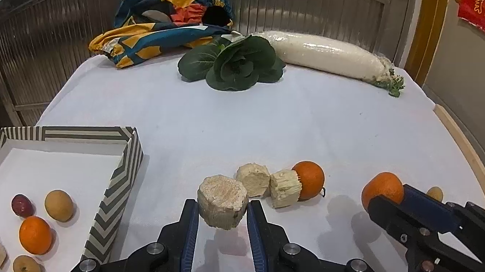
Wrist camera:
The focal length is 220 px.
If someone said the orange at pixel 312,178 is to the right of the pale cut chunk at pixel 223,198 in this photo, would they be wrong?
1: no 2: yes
1
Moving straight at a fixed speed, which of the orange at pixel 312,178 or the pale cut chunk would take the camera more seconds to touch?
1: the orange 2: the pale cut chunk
1
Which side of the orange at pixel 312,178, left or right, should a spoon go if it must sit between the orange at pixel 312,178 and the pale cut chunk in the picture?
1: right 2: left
2
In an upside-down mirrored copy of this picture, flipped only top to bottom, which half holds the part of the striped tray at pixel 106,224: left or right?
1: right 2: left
2
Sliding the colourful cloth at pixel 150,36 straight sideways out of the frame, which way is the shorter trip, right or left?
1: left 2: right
1
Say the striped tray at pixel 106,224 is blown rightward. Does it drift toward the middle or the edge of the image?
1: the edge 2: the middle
2
